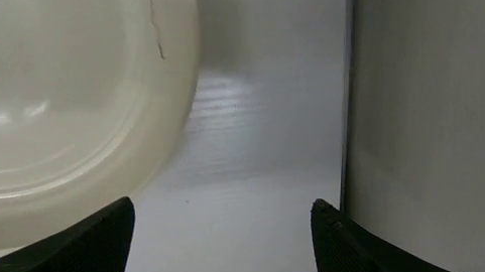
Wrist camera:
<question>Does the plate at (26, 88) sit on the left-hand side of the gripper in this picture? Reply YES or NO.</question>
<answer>YES.</answer>
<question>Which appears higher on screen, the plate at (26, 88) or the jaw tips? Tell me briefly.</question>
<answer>The plate at (26, 88) is higher in the picture.</answer>
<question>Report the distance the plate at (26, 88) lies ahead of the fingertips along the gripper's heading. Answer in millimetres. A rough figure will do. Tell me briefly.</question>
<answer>Around 54 mm forward.</answer>
